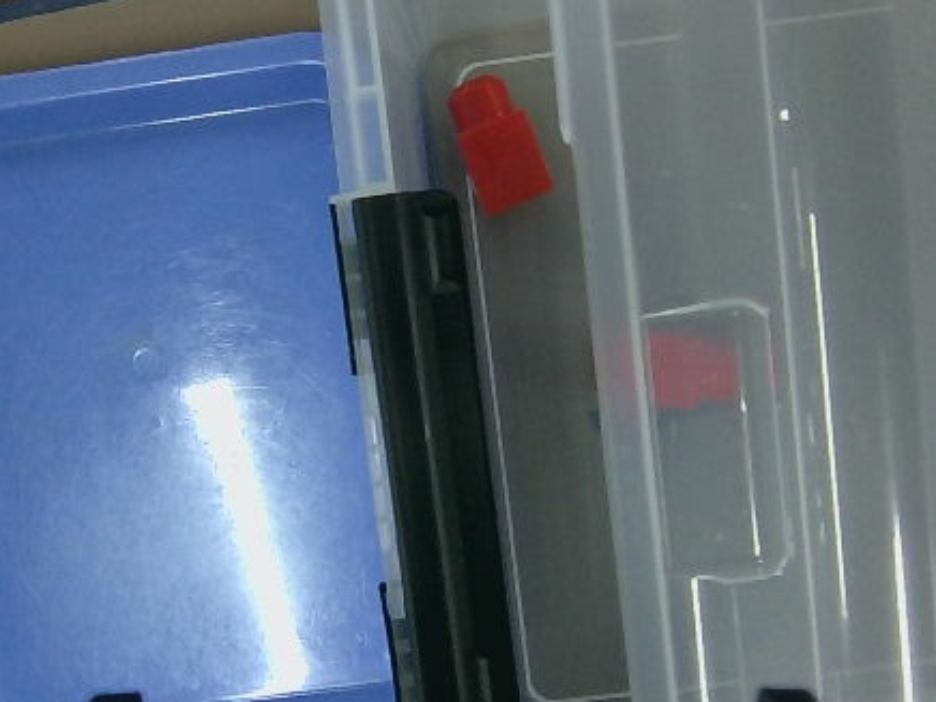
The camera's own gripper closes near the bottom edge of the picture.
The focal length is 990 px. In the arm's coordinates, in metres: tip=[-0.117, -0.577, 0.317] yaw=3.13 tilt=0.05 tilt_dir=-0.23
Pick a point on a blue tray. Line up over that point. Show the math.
Blue tray: pixel (84, 286)
Going straight down, the gripper lands at: (441, 486)
Gap right in the image ≈ -0.167 m
Gap up in the image ≈ 0.056 m
Image right, in the arm's axes = (cos(yaw), sin(yaw)) = (cos(3.13), sin(3.13)) = (-1.000, 0.012)
Image up, in the arm's axes = (-sin(yaw), cos(yaw)) = (-0.012, -1.000)
Move = gap right * image right + gap up * image up = -0.167 * (-1.000, 0.012) + 0.056 * (-0.012, -1.000) = (0.166, -0.058) m
Goal = tip + move = (-0.117, -0.577) + (0.166, -0.058) = (0.049, -0.635) m
Length of the move = sqrt(0.166^2 + (-0.058)^2) = 0.176 m
Lined up to begin with (within 0.02 m)? 0.176 >= 0.02, so no
